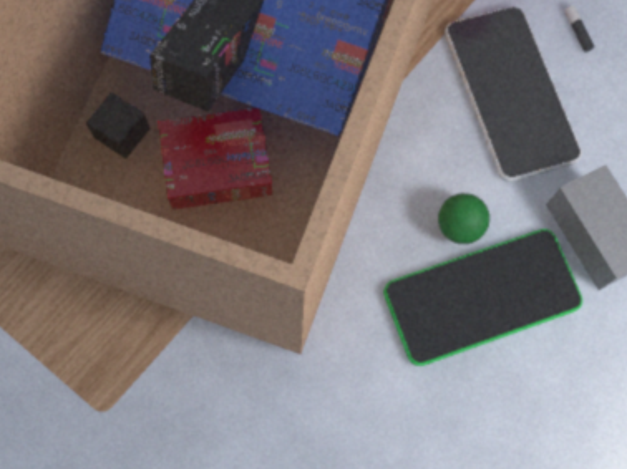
How far does the camera sit from the phone at (481, 297) (cm)? Roughly is fine. Answer: 72
Find the distance between the spot at pixel (510, 299) and the camera. (in cm) Roughly is fine. Answer: 72
distance the cube at (118, 125) and the phone at (481, 297)
(in cm) Roughly is fine. Answer: 33
i need the depth for the spot at pixel (556, 448)
(in cm) Roughly is fine. Answer: 69
Roughly how far is the spot at pixel (515, 67) from the spot at pixel (433, 12) in the actual scene (cm)? Roughly is fine. Answer: 9
